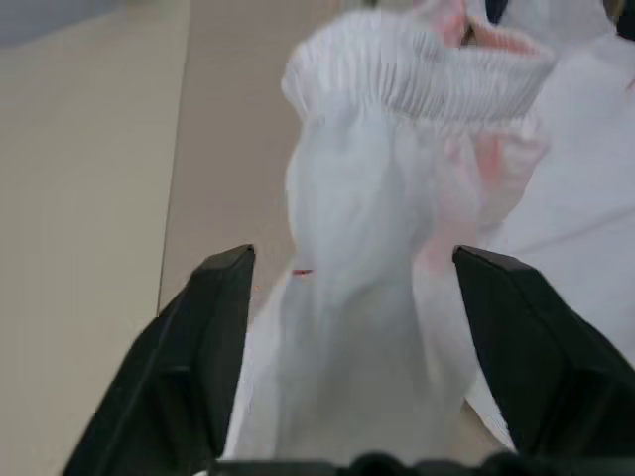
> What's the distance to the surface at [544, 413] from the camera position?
Approx. 6.7 cm.
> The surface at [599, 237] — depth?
Approx. 23.4 cm.
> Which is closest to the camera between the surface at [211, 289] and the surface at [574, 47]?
The surface at [211, 289].
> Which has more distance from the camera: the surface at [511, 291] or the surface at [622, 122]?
The surface at [622, 122].
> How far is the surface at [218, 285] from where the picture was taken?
Approx. 7.5 cm.
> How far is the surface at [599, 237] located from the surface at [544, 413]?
Approx. 21.5 cm.
